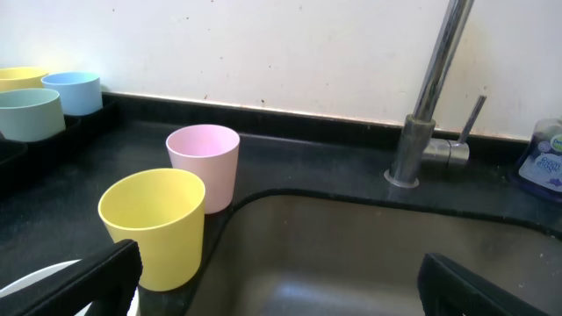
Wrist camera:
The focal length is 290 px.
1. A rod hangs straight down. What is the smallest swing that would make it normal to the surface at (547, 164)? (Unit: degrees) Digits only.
85
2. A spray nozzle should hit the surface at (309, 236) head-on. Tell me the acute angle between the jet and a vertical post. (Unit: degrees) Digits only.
12
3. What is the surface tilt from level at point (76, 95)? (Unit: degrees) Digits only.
81
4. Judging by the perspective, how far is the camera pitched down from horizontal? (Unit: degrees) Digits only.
32
